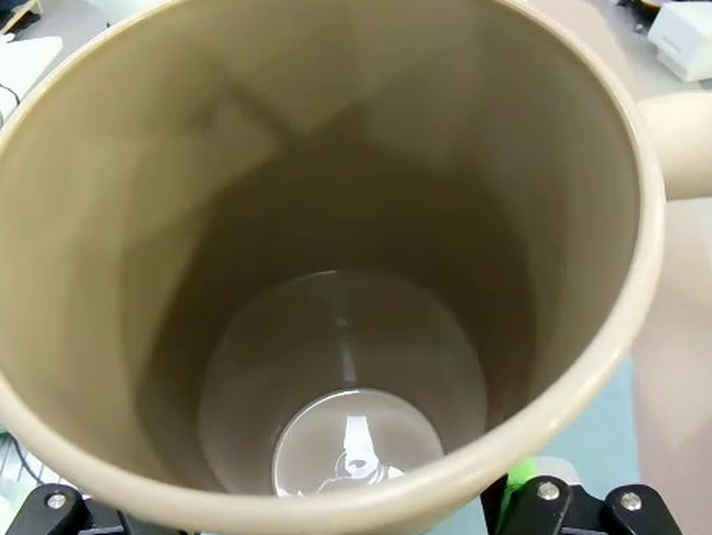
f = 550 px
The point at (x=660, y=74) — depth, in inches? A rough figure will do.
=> 87
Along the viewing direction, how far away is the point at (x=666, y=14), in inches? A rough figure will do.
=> 81
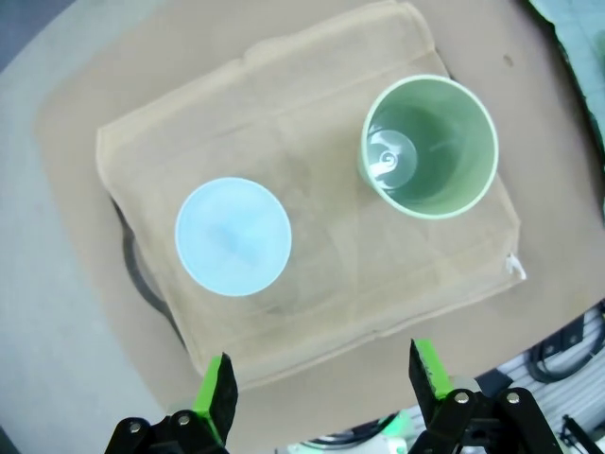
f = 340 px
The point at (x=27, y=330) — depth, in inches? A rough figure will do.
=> 15
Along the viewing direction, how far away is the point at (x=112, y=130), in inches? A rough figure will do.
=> 13
